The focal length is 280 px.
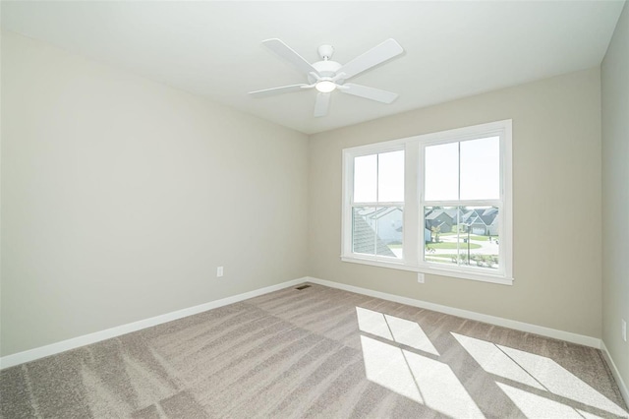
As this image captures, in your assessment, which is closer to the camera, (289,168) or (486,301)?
(486,301)

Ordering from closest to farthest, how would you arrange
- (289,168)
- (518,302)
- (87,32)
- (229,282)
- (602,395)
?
1. (602,395)
2. (87,32)
3. (518,302)
4. (229,282)
5. (289,168)

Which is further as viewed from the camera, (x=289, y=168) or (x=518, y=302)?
(x=289, y=168)

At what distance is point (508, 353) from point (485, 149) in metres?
2.13

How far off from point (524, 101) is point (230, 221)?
12.0 feet

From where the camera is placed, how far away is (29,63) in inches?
88.0

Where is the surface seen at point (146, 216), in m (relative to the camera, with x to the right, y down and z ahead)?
(-1.77, 0.08, 2.92)

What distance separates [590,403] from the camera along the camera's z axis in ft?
5.85

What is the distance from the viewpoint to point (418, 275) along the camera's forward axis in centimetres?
362

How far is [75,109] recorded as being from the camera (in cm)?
247

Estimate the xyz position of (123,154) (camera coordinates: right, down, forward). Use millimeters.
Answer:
(-1900, -542, 2746)

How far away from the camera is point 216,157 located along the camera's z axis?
354 cm

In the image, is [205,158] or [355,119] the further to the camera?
[355,119]

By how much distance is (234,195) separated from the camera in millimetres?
3754

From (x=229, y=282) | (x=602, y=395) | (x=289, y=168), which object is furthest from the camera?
(x=289, y=168)

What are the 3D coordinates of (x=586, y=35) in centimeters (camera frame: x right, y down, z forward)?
(211, -135, 214)

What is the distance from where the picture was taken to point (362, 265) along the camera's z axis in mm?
4168

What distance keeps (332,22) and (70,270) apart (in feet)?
9.87

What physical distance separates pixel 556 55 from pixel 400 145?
1754 millimetres

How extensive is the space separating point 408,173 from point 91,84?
142 inches

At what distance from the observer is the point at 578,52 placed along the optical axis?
7.74 ft

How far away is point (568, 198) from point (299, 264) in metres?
3.56

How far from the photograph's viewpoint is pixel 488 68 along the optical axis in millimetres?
2637
